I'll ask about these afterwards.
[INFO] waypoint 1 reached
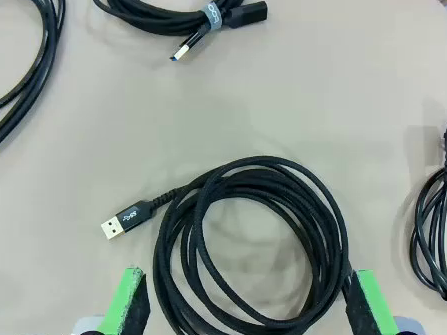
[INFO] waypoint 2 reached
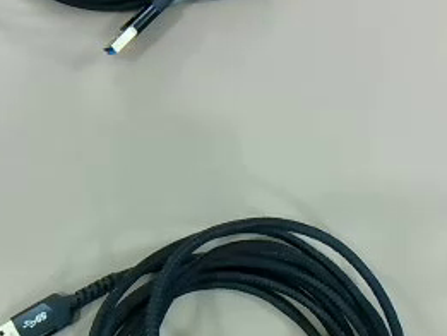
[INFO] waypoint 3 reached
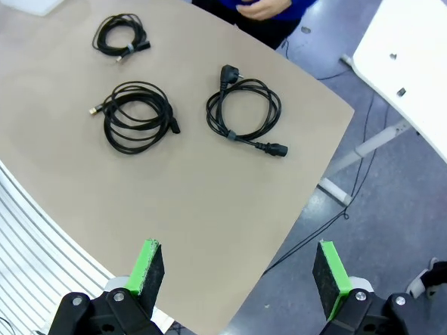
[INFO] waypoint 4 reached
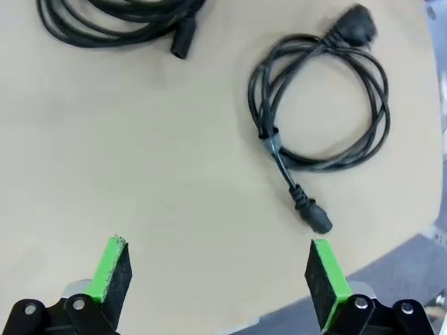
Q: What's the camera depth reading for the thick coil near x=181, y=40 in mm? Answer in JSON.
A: {"result_mm": 230}
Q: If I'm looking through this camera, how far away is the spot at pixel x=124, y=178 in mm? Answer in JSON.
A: {"result_mm": 255}
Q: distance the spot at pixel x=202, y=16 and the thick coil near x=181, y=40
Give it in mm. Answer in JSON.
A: {"result_mm": 33}
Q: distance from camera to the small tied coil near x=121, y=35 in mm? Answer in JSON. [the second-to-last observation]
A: {"result_mm": 573}
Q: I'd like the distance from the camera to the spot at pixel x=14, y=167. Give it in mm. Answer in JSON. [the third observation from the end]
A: {"result_mm": 251}
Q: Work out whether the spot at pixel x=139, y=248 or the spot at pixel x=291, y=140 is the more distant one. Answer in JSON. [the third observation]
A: {"result": "spot at pixel x=291, y=140"}
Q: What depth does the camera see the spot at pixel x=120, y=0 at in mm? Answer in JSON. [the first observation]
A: {"result_mm": 253}
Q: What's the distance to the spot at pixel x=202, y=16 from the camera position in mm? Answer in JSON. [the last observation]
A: {"result_mm": 241}
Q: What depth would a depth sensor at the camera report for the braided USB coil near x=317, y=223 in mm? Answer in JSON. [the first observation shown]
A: {"result_mm": 249}
